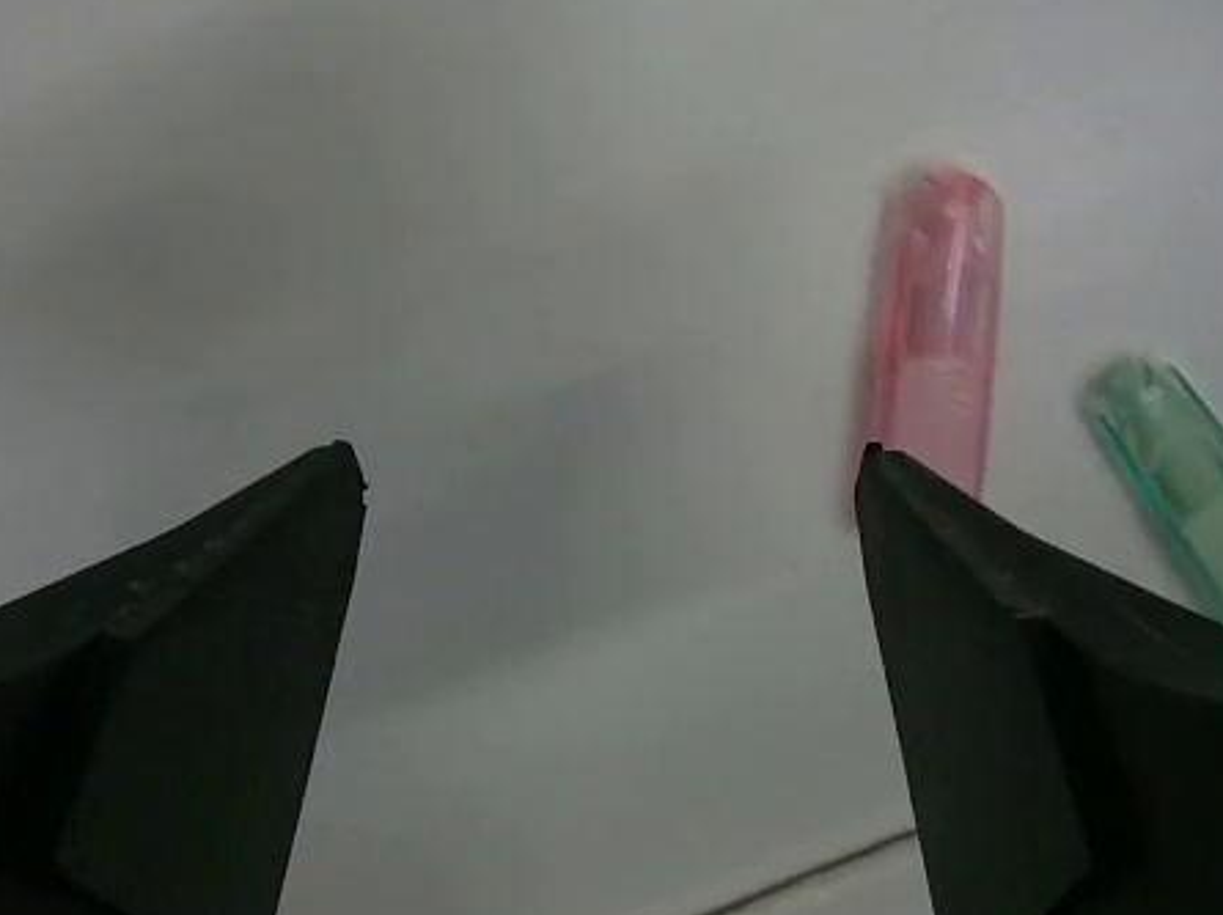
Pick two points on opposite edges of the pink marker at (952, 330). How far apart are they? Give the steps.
Actual size ≈ 2.6 cm
Opposite edges: (883, 325), (995, 334)
Apparent size = √((995 − 883)² + (334 − 325)²) = 112 px
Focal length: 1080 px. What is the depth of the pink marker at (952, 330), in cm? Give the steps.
Distance from the camera = focal length × actual size / apparent size = 1080 × 2.6 / 112 = 25.1 cm
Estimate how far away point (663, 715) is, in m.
0.27
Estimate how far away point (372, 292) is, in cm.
22.2
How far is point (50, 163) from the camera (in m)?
0.21
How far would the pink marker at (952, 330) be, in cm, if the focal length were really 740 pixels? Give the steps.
Distance from the camera = focal length × actual size / apparent size = 740 × 2.6 / 112 = 17.2 cm
